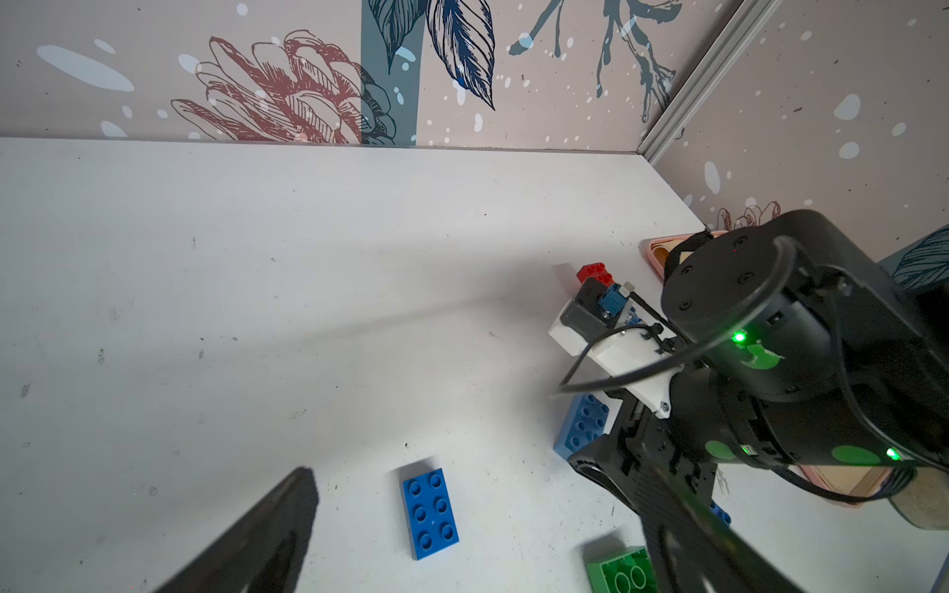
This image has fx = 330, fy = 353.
Input: Someone told to hand over the right one of the blue lego brick near column 433, row 529 and the green brick near column 621, row 573, as seen in this photo, gives the blue lego brick near column 433, row 529. Was that wrong?
Output: yes
Input: If a flashlight at the blue lego brick near column 433, row 529 were aimed straight at the green brick near column 621, row 573, which way across the photo would its beam point, left or right?
Output: right
